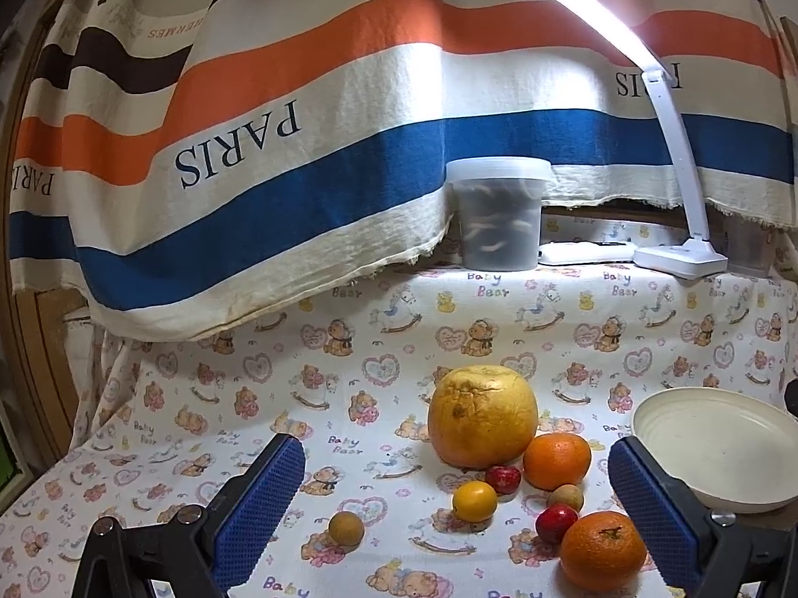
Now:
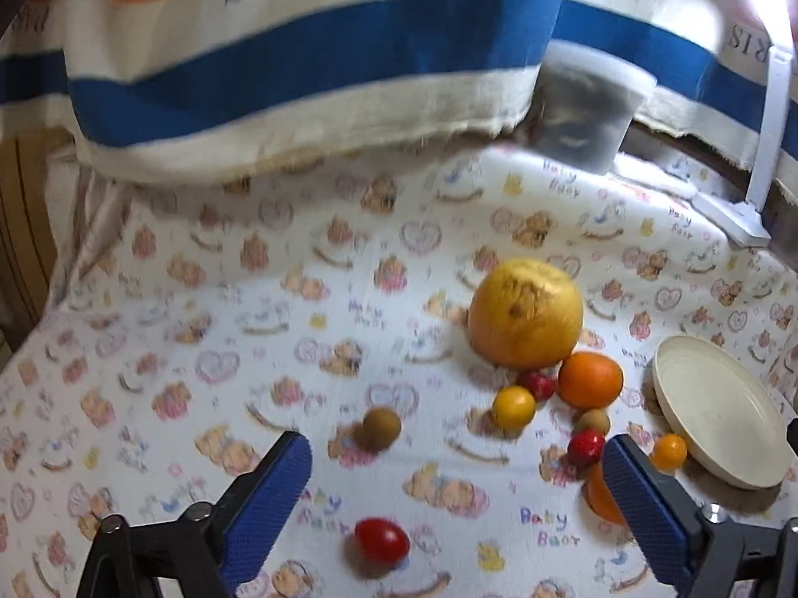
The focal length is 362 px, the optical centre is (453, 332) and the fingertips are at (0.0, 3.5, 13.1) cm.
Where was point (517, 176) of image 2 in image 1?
[447, 294]
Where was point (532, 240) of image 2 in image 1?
[480, 349]
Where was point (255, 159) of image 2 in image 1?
[225, 317]
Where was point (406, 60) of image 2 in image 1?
[323, 217]
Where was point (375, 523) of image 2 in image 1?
out of view
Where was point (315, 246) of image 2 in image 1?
[295, 392]
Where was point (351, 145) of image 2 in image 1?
[296, 297]
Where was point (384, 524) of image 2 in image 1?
out of view
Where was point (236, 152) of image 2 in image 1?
[211, 313]
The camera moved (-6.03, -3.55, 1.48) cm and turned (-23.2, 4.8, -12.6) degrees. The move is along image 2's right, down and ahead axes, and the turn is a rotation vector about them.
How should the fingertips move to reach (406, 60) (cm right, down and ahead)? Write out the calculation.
In image 1: (323, 217)
Lens distortion: large, but it has little effect on this depth
Corrected for the turn = (323, 217) rotated by (23.2, -4.8, 12.6) degrees = (302, -32)
Shift in x = 302 − 406 = -104 px
Pixels from centre = 302 − 453 = -151 px
Depth = (focal length × move right − pixels from centre × move ahead) ÷ shift = (362 × (-6.03) − (-151) × 1.48) ÷ (-104) = (-2182.86 − (-223.48)) ÷ (-104) = -1959.38 ÷ (-104) = 18.8 cm
Right of the camera ≈ -3.1 cm
Down from the camera ≈ -18.0 cm
Offset = (right, down, depth) − fingertips = (-3.1, -18.0, 18.8) − (0.0, 3.5, 13.1) = (-3.1, -21.5, 5.7) cm
Would the fingertips close on that exact spot? no
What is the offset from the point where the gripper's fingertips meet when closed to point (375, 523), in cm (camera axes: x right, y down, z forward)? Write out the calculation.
In image 1: out of view, so can't triangulate
Estimated depth ≈ 15.3 cm
Right of the camera ≈ -3.7 cm
Down from the camera ≈ 9.1 cm
Offset = (right, down, depth) − fingertips = (-3.7, 9.1, 15.3) − (0.0, 3.5, 13.1) = (-3.7, 5.6, 2.2) cm
Would the fingertips close on that exact spot? no
